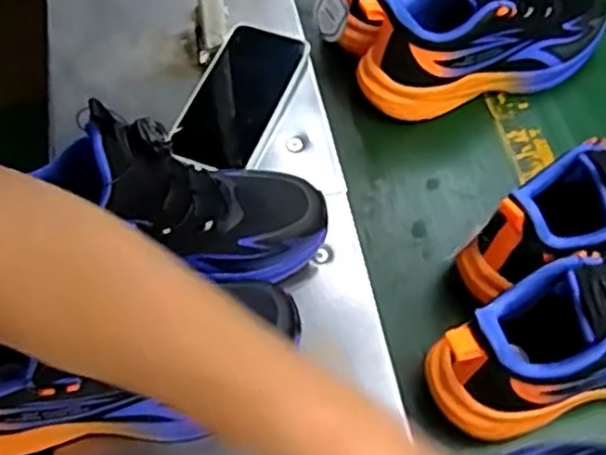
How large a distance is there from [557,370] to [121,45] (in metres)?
0.475

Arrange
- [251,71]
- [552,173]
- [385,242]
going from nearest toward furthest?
1. [552,173]
2. [385,242]
3. [251,71]

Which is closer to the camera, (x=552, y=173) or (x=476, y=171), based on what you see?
(x=552, y=173)

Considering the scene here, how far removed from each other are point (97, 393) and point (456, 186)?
348 mm

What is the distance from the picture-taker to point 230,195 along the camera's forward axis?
0.497 meters

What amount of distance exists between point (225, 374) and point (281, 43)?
1.501 ft

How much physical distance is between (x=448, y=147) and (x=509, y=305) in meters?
0.217

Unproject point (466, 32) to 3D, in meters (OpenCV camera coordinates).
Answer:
(0.131, -0.157, 0.576)

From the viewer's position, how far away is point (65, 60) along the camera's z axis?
2.153 ft

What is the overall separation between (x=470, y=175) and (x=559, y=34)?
0.152 m

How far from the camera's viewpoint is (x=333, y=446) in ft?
0.791

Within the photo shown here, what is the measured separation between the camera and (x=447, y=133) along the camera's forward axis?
65.1cm

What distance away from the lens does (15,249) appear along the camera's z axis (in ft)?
0.820

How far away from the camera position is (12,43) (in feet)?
4.235

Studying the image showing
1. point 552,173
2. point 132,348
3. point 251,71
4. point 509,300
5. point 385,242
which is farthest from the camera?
point 251,71

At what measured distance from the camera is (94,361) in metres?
0.269

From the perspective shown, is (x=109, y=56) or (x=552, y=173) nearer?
(x=552, y=173)

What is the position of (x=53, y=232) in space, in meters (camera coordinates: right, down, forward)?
(-0.091, 0.002, 0.256)

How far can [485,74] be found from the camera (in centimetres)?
62.6

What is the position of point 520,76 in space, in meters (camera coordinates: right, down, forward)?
(0.195, -0.135, 0.646)

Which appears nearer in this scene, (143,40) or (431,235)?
(431,235)

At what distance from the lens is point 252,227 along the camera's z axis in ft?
1.616

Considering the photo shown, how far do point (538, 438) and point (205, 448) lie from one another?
326mm
